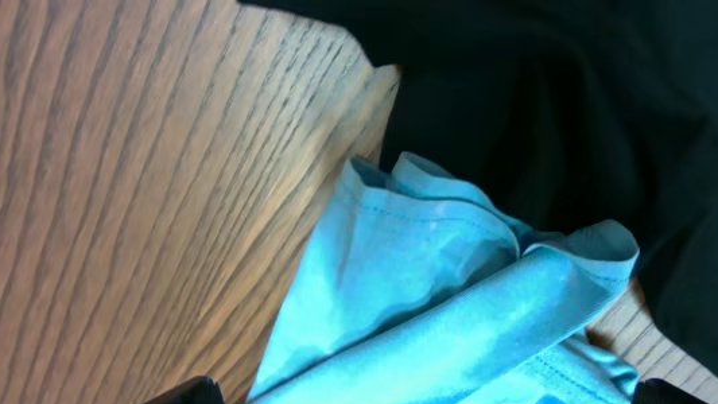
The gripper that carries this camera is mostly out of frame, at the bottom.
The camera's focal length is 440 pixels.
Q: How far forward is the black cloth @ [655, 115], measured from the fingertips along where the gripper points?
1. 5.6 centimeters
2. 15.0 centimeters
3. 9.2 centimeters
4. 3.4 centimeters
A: 3.
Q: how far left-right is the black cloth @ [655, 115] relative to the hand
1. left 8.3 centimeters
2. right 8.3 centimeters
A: 2.
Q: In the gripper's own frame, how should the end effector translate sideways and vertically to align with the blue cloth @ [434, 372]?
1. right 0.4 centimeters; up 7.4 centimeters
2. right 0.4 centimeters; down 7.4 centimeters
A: 2.
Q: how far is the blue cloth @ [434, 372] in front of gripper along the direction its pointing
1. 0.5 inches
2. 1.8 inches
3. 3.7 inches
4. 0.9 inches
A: 3.
